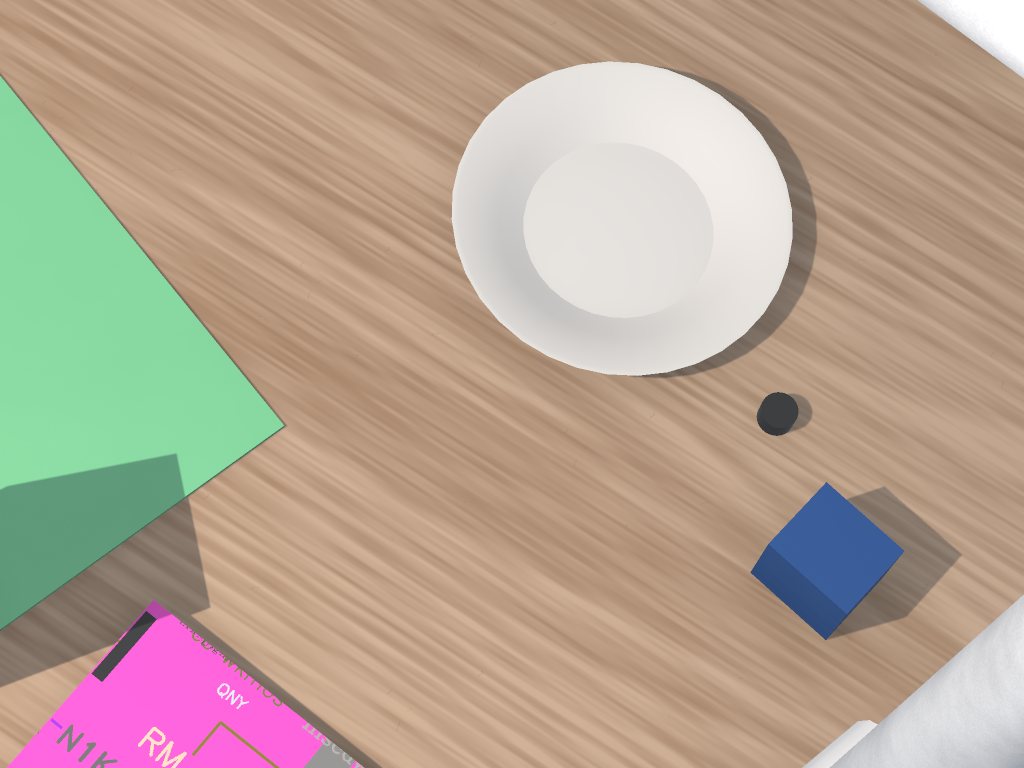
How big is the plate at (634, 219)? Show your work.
Actual size ≈ 17.2 cm
Edge pixels: (452, 219), (791, 219)
Size in the image = 791 - 452 = 339 px
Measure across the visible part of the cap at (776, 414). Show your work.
Actual size ≈ 2.2 cm
Edge pixels: (767, 433), (787, 394)
Size in the image = sqrt((787 - 767)^2 + (433 - 394)^2) = 44 px
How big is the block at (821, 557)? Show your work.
Actual size ≈ 4.9 cm
Edge pixels: (786, 525), (865, 596)
Size in the image = sqrt((865 - 786)^2 + (596 - 525)^2) = 106 px
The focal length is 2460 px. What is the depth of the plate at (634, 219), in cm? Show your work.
Distance = focal length * actual size / size in the image = 2460 * 17.2 / 339 = 124.8 cm
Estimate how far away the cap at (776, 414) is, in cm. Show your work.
Distance = focal length * actual size / size in the image = 2460 * 2.2 / 44 = 123.0 cm
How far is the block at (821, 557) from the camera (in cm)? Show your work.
Distance = focal length * actual size / size in the image = 2460 * 4.9 / 106 = 113.7 cm
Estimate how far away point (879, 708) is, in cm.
118.0
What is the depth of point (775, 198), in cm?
124.9
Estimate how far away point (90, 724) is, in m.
1.132
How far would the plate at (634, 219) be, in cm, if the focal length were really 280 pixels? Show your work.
Distance = focal length * actual size / size in the image = 280 * 17.2 / 339 = 14.2 cm
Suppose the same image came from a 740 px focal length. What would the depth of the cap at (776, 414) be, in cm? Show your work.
Distance = focal length * actual size / size in the image = 740 * 2.2 / 44 = 37.0 cm
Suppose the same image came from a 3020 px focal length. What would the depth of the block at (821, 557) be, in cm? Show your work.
Distance = focal length * actual size / size in the image = 3020 * 4.9 / 106 = 139.6 cm
